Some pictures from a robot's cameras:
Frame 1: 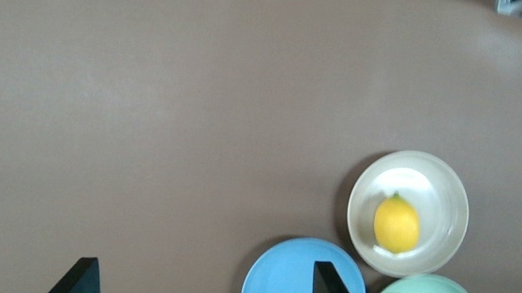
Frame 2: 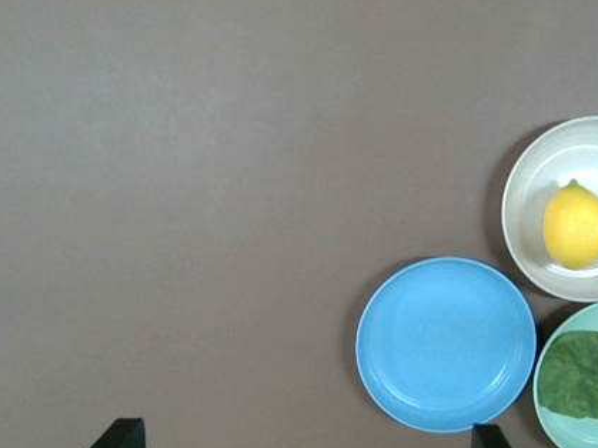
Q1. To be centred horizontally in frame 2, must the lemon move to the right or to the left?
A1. left

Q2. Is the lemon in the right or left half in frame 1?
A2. right

